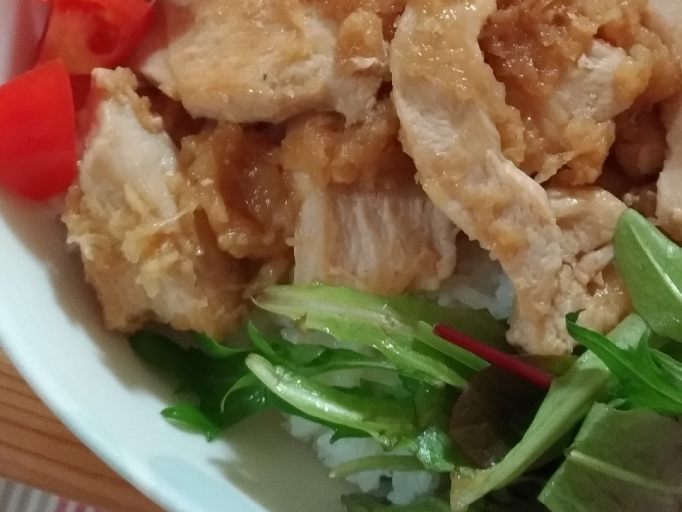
If you measured the cooked chicken piece near (x=484, y=171) with a tape, what would you get along its longest side (metres)?
0.079
how far the red-tinged lettuce leaf near (x=665, y=487) from the cooked chicken piece near (x=484, y=171)
Give it in metres.
0.072
